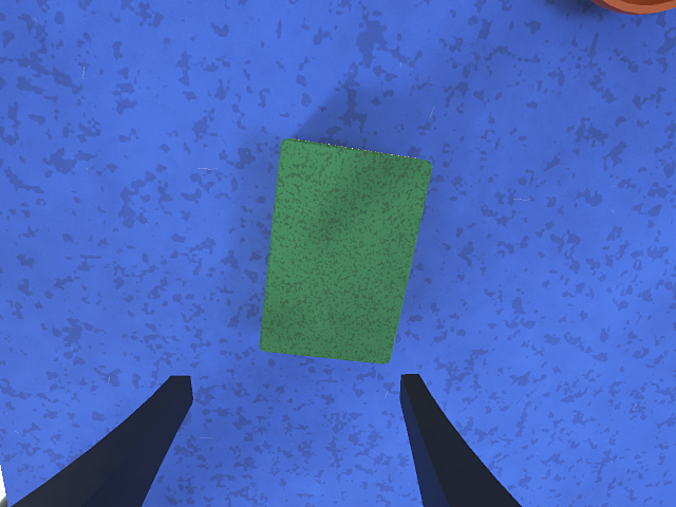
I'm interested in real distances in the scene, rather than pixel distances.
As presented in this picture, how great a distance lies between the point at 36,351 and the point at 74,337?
2.4 cm

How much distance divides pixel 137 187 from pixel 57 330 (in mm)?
98

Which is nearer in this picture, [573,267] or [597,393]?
[573,267]

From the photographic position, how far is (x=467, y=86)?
0.187 metres

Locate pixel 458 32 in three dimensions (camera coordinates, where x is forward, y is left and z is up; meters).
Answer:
(0.180, -0.058, 0.106)

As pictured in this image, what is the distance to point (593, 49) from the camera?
185 mm

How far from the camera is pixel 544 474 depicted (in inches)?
10.35

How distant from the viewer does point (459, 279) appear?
0.217 metres

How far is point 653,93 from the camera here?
19.3 centimetres

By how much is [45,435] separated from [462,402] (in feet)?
0.857

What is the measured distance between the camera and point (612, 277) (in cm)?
22.2

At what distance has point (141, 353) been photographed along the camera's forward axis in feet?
0.720

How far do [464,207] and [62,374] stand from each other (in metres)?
0.251

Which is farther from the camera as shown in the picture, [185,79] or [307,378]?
[307,378]

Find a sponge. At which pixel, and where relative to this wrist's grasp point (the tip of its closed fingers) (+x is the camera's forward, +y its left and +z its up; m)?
(340,250), offset (0.041, -0.016, 0.049)

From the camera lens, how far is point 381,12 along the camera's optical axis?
0.176 meters

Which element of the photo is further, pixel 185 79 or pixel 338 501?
pixel 338 501

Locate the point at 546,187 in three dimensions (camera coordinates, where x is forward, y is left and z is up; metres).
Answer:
(0.204, -0.113, 0.036)
